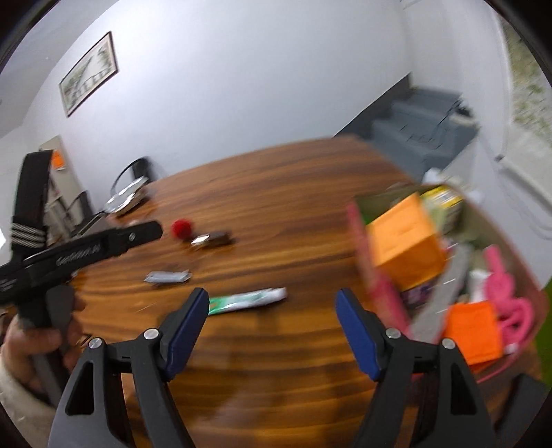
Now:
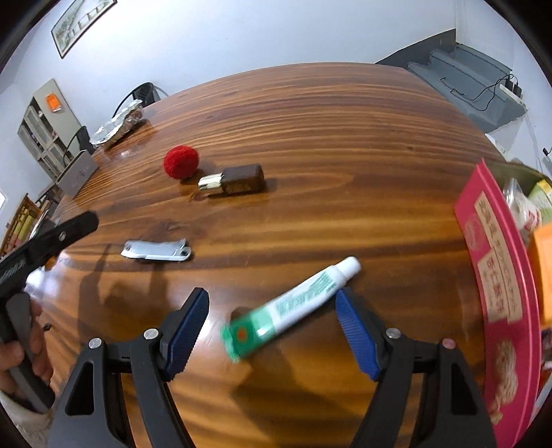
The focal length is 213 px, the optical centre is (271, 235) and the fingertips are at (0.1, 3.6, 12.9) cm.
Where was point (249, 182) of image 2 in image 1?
[221, 239]
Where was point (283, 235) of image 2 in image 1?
[241, 264]
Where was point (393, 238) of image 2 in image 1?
[302, 258]
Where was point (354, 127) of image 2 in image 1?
[291, 198]
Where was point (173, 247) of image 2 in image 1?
[180, 274]
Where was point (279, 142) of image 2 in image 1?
[242, 214]
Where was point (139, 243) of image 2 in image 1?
[158, 272]
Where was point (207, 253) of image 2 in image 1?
[198, 277]
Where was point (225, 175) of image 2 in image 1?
[208, 236]
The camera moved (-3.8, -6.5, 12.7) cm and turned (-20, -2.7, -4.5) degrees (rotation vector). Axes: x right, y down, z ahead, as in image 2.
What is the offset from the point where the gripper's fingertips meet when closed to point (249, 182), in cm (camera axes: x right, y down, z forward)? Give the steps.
Match in image 1: (221, 239)
Lens distortion: too large to triangulate
Estimated depth ≈ 17.8 cm
Right of the camera ≈ -1.8 cm
Down from the camera ≈ -4.6 cm
Offset = (right, down, depth) - fingertips = (-1.8, -4.6, 17.8) - (0.1, 3.6, 12.9) = (-1.9, -8.2, 4.9) cm
Between the fingers? no
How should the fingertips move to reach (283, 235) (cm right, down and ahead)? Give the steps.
Match in image 1: (241, 264)
Lens distortion: small
With the camera's turn undone = (241, 264) rotated by (20, 2.7, 4.5) degrees = (252, 187)
Shift in y = 187 - 235 = -48 px
Pixels from centre = 187 - 235 = -48 px
Depth = (focal length * move down - pixels from centre * move ahead) / shift = (213 * (-6.5) - (-48) * 12.7) / (-48) = (-1384.5 - (-609.6)) / (-48) = -774.9 / (-48) = 16.1 cm
Right of the camera = (x - centre x) * depth / focal length = (283 - 271) * 16.1 / 213 = 0.9 cm
Down from the camera = (y - centre y) * depth / focal length = (235 - 235) * 16.1 / 213 = 0.0 cm
Offset = (right, down, depth) - fingertips = (0.9, 0.0, 16.1) - (0.1, 3.6, 12.9) = (0.8, -3.6, 3.2) cm
Between the fingers? no
